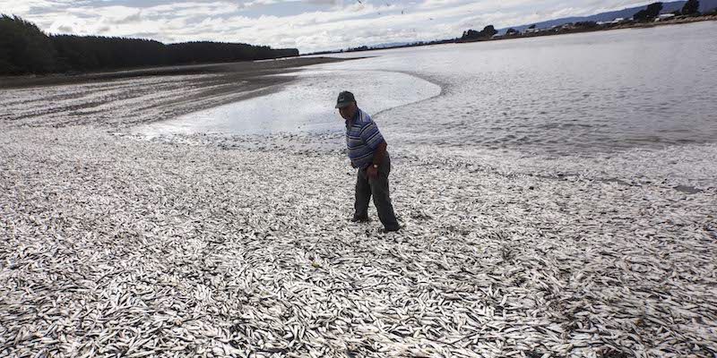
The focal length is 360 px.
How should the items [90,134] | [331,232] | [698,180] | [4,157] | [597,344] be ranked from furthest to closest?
1. [90,134]
2. [4,157]
3. [698,180]
4. [331,232]
5. [597,344]

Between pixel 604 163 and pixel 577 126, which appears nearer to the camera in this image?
pixel 604 163

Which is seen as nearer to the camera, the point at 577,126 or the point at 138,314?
the point at 138,314

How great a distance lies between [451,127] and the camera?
67.9ft

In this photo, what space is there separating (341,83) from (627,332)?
44.3 m

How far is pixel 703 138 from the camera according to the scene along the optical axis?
15.1 meters

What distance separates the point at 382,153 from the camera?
6.69 metres

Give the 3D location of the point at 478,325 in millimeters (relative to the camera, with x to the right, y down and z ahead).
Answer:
(1705, 2089, 5188)

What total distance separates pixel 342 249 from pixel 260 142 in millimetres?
13096

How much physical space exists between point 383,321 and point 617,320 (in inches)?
128

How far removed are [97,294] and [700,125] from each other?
922 inches

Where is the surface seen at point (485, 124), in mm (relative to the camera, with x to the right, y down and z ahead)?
(7225, -3089, 20734)

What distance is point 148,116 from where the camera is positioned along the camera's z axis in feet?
89.7

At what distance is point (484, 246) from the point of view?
24.2 ft

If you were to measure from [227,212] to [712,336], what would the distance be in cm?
953

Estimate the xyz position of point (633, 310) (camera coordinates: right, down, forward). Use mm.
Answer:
(3983, 1904, 5277)

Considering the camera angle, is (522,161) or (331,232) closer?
(331,232)

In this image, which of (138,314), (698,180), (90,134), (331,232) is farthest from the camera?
(90,134)

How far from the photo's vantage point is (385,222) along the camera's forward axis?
7.92 m

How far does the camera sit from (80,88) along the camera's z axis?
170 ft

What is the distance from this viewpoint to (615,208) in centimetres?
894

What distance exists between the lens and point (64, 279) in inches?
263

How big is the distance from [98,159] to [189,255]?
11.4 m
